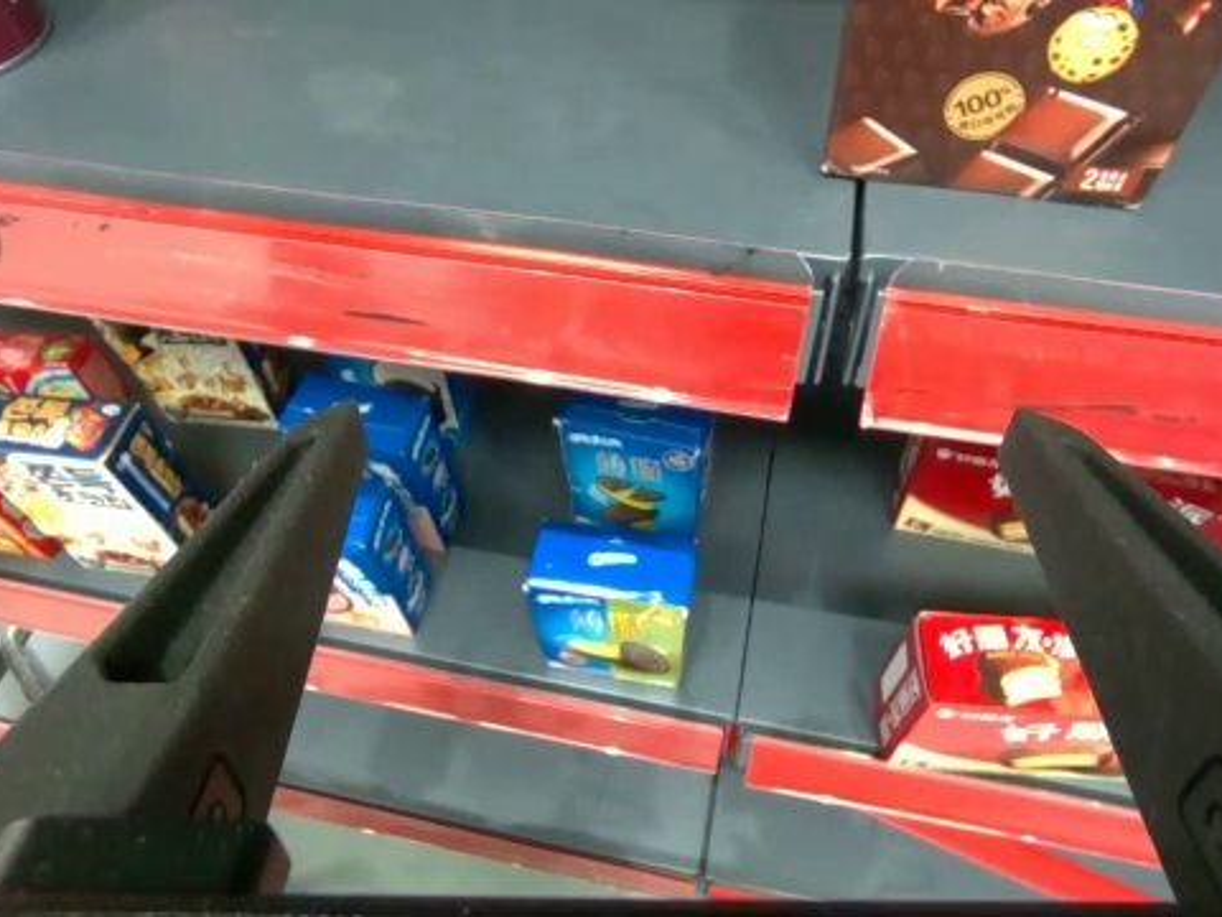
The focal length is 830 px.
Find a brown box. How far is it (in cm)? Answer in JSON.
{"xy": [1009, 98], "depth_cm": 20.9}
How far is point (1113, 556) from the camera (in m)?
0.094
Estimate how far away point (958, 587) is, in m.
0.613
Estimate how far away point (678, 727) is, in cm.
58.1
